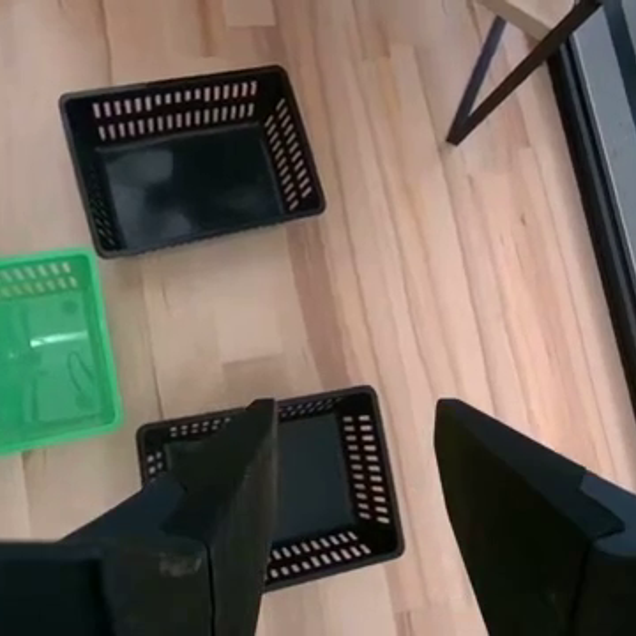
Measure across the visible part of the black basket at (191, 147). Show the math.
Actual span ≈ 10.9 cm
Opposite edges: (176, 80), (210, 235)
Span in the image = √((210 − 176)² + (235 − 80)²) = 159 px
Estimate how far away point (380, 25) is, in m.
0.49
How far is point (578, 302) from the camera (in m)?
0.50
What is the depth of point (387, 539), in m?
0.38
